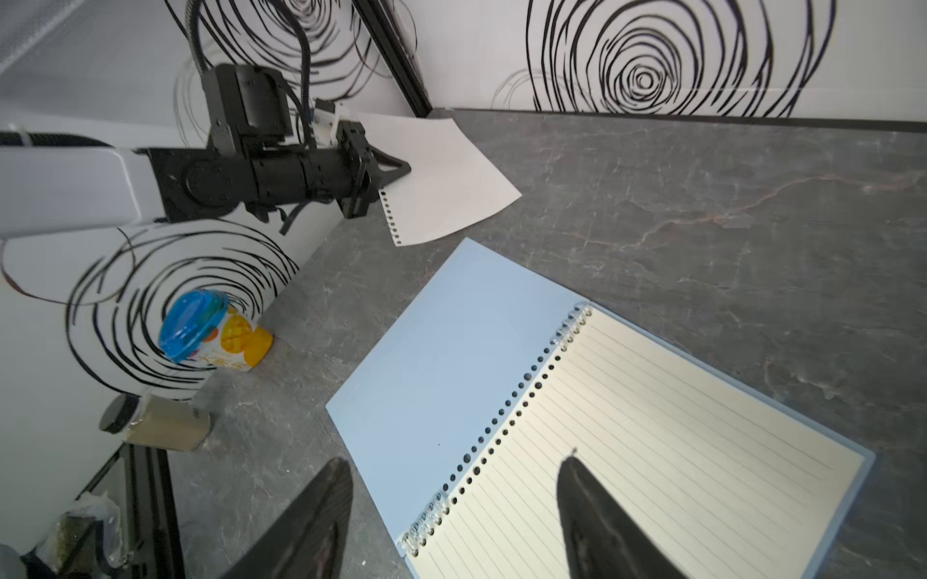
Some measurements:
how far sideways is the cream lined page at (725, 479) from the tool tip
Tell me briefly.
Approximately 17.4 cm to the right.
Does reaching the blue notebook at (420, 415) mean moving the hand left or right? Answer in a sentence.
I'm going with left.
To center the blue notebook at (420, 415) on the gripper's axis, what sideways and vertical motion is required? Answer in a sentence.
It's 3.6 cm to the left and 16.5 cm down in the gripper's frame.
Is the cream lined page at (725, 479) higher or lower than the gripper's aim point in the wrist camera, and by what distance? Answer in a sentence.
You need 10.8 cm down.
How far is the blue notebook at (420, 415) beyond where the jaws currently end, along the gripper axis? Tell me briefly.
17.6 cm or so.
